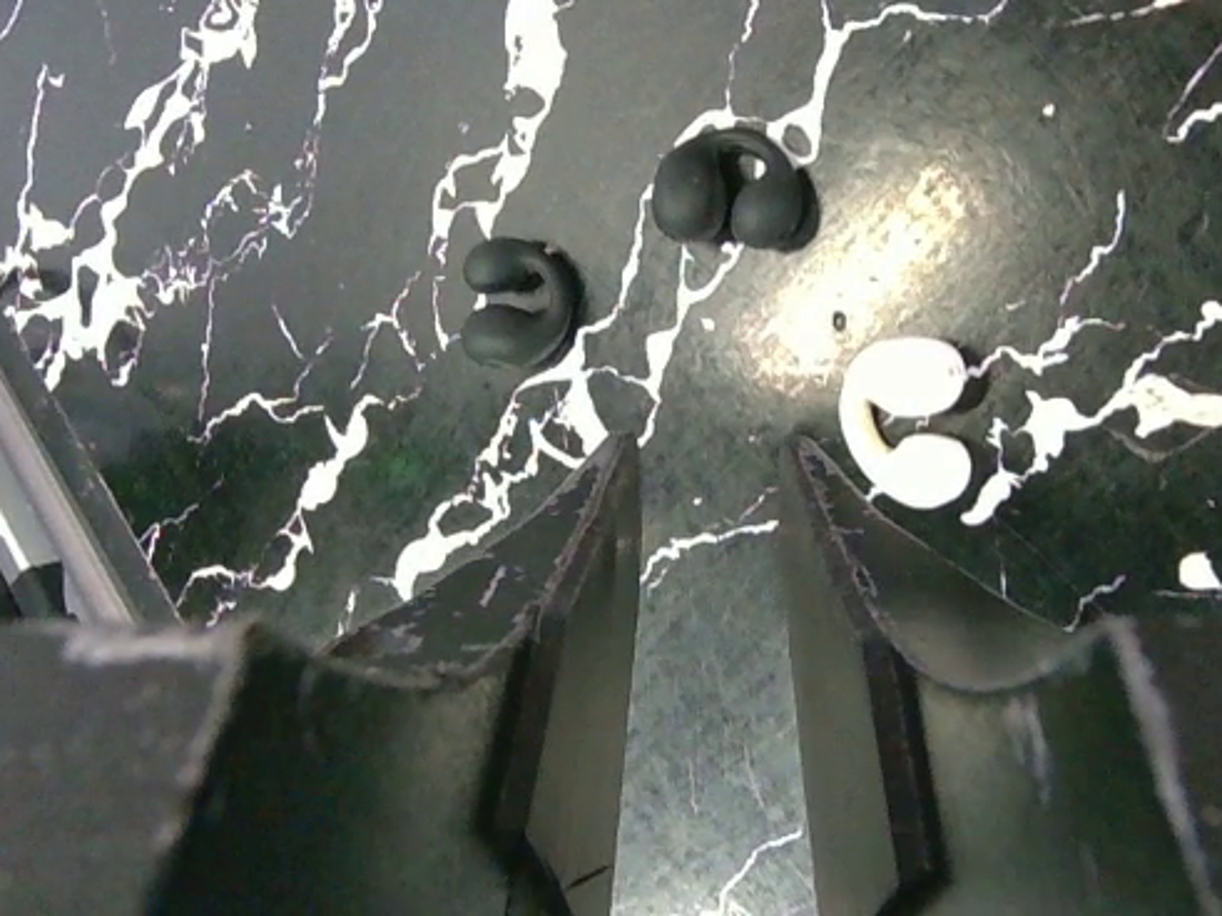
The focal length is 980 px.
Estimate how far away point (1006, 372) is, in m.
0.161
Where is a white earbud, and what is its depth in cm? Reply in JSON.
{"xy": [912, 374], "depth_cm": 15.9}
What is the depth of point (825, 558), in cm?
9.5
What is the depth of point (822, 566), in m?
0.093
